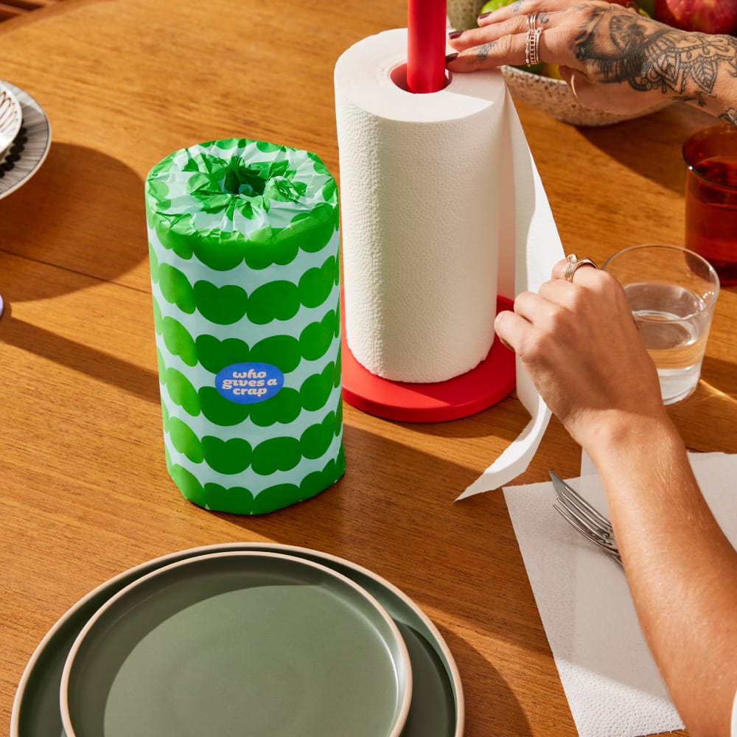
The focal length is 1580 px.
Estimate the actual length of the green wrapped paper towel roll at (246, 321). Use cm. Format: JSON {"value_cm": 23.5}
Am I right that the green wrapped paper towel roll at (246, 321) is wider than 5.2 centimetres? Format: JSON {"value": true}
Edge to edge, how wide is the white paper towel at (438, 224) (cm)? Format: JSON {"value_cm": 14.1}
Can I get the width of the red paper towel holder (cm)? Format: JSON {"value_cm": 12.5}
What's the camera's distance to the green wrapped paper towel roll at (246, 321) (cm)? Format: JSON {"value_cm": 97.7}
